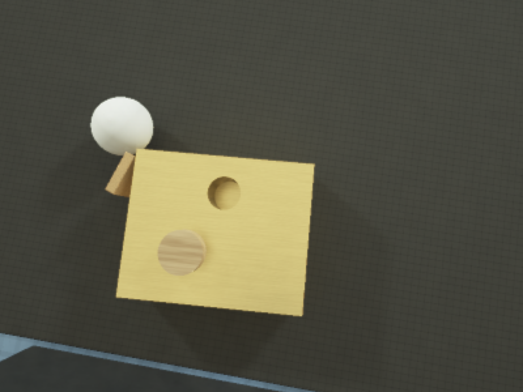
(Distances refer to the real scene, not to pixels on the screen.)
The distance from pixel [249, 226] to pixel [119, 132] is 0.172 metres.
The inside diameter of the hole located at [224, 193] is 0.035 metres.
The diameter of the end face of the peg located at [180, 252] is 0.045 metres.
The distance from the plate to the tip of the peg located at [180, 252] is 0.018 metres.
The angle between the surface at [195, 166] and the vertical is 90 degrees.
